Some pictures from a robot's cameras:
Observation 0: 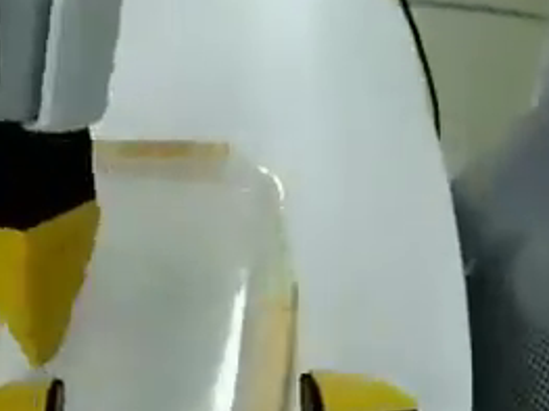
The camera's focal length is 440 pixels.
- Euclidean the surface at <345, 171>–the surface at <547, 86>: 5 inches
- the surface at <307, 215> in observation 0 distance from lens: 10 inches
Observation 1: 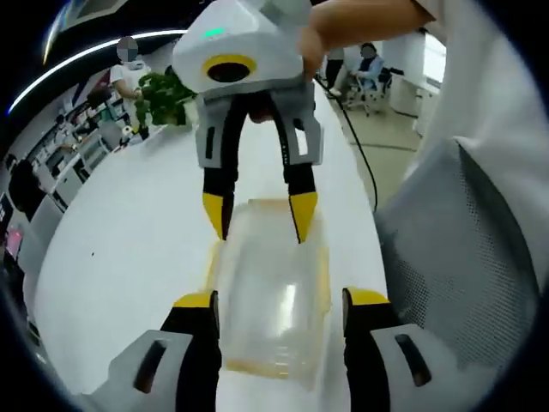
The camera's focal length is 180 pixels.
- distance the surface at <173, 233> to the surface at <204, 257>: 3 inches
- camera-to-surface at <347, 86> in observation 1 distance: 95 inches
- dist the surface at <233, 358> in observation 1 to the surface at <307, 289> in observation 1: 5 inches
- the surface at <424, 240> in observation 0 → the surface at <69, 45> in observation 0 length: 8 inches
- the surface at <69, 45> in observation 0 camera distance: 3 inches
